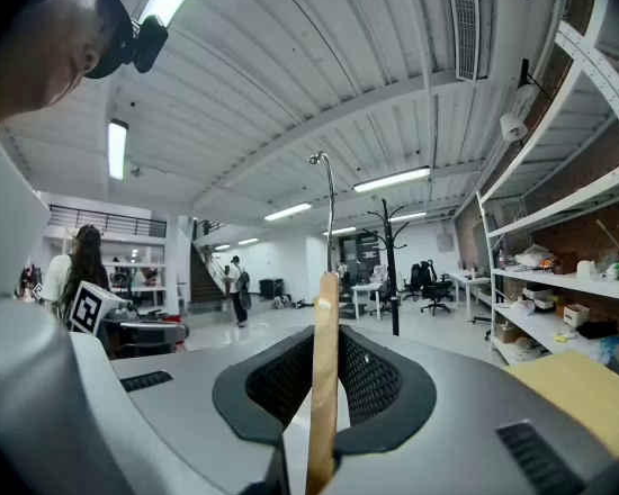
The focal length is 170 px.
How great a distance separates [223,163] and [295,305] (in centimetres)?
449.9

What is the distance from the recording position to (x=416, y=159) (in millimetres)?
2316

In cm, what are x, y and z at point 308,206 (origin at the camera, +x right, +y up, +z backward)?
(-1.6, 80.7, -329.1)

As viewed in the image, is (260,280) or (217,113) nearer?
(217,113)

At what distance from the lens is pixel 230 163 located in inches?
96.18

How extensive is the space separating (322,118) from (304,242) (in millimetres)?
4199

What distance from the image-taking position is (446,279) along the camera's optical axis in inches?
163.83

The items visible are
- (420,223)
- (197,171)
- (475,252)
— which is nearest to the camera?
(197,171)

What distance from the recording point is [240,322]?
151.01 inches

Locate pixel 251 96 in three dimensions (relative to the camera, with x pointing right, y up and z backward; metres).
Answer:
(-0.615, 1.499, -1.338)

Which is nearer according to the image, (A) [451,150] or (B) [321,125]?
(B) [321,125]

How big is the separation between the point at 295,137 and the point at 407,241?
5188mm

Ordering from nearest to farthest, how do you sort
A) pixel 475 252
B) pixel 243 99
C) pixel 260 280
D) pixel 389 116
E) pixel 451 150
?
pixel 243 99, pixel 389 116, pixel 451 150, pixel 475 252, pixel 260 280

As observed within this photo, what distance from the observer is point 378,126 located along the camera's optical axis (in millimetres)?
1741

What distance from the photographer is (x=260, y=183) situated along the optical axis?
10.325 ft

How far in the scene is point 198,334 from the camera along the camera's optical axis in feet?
10.40

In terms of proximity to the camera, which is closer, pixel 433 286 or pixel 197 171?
pixel 197 171

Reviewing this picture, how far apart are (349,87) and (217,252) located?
19.100 feet

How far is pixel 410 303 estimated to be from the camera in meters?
4.29

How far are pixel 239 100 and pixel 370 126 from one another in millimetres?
1536

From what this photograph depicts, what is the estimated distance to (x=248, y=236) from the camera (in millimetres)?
5495

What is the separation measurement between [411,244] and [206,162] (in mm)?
6072

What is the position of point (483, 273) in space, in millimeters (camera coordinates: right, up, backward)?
(3243, -522, -2252)
